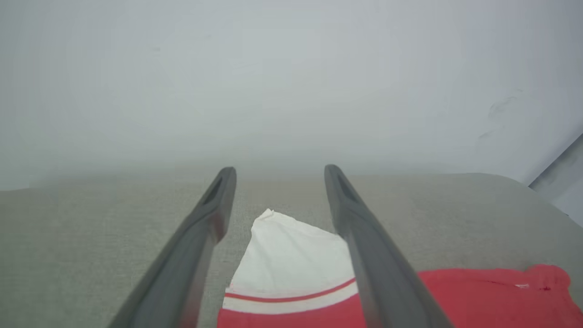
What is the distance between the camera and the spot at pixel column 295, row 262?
10.3 in
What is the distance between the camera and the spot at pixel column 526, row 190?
19.6 in
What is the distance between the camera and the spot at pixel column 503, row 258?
12.0 in
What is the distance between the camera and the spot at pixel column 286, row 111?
18.6 in
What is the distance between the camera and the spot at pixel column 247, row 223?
11.9 in
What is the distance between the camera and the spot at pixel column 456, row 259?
11.5 in
